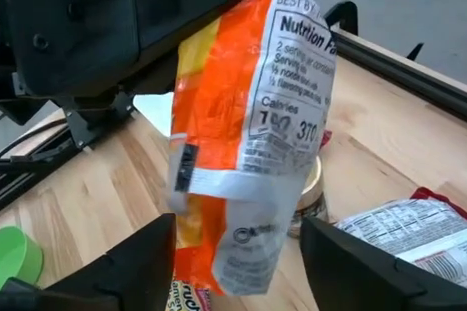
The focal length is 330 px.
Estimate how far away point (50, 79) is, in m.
0.11
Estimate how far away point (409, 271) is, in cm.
6.7
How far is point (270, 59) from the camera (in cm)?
8.8
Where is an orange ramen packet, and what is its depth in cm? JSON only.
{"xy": [245, 142], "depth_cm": 9.3}
